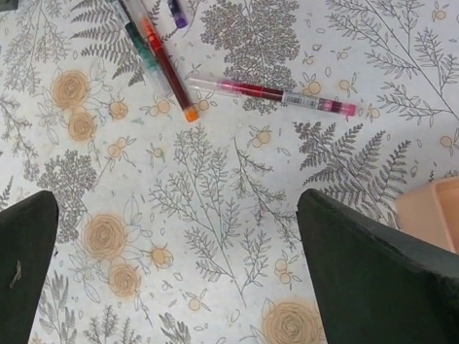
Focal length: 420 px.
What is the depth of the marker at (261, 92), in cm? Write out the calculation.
True span ~ 14.3 cm
Edges: (188, 79), (356, 109)
Span in the image = sqrt((356 - 188)**2 + (109 - 79)**2) = 171 px
Depth = focal length * true span / span in the image = 420 * 14.3 / 171 = 35.1 cm
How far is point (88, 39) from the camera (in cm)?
42.0
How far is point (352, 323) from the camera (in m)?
0.102
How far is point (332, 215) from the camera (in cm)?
11.6
